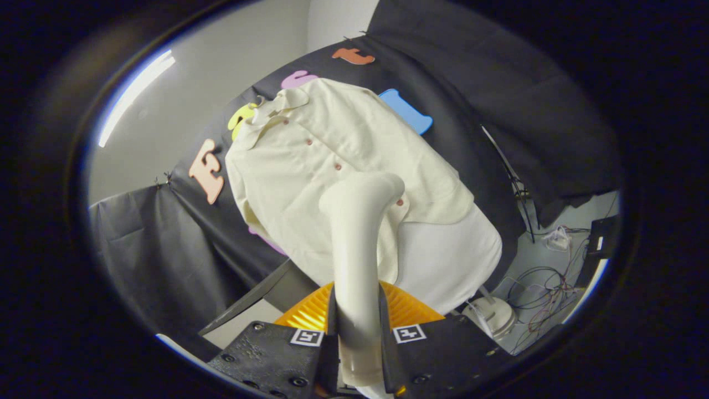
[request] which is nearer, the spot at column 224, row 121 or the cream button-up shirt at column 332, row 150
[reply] The nearer one is the cream button-up shirt at column 332, row 150.
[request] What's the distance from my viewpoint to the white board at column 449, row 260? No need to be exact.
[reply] Roughly 32 cm from the viewpoint.
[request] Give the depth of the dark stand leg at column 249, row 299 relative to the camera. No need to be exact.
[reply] Looks like 21 cm.
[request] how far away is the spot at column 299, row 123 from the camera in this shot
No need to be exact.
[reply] Approximately 37 cm.
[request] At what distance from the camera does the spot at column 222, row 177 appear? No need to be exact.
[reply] About 70 cm.
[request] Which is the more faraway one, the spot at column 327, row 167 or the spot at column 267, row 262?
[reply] Probably the spot at column 267, row 262.
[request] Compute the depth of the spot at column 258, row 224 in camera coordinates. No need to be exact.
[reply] 38 cm.
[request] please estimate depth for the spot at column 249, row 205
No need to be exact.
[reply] About 37 cm from the camera.
